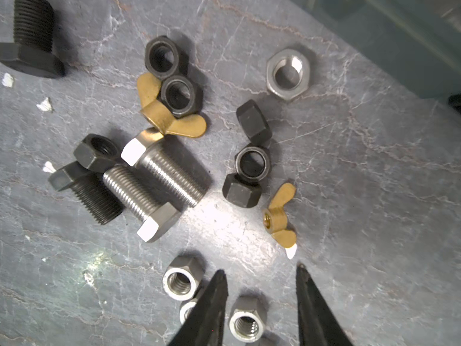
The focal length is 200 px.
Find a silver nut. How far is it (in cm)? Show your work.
Location: (183, 276)
Edge pixels: (166, 269), (198, 285)
Span in pixels = √((198 − 166)² + (285 − 269)²) = 36 px
Actual span ≈ 2.4 cm
Depth = focal length × actual span / span in pixels = 200 × 2.4 / 36 = 13.3 cm
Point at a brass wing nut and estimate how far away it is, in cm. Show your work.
Location: (189, 126)
Edge pixels: (137, 86), (197, 137)
Span in pixels = √((197 − 137)² + (137 − 86)²) = 79 px
Actual span ≈ 4.5 cm
Depth = focal length × actual span / span in pixels = 200 × 4.5 / 79 = 11.4 cm
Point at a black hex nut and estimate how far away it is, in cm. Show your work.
Location: (249, 114)
Edge pixels: (243, 130), (264, 117)
Span in pixels = √((264 − 243)² + (130 − 117)²) = 25 px
Actual span ≈ 1.3 cm
Depth = focal length × actual span / span in pixels = 200 × 1.3 / 25 = 10.4 cm
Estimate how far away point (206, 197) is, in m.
0.138
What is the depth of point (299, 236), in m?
0.136
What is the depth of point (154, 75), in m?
0.117
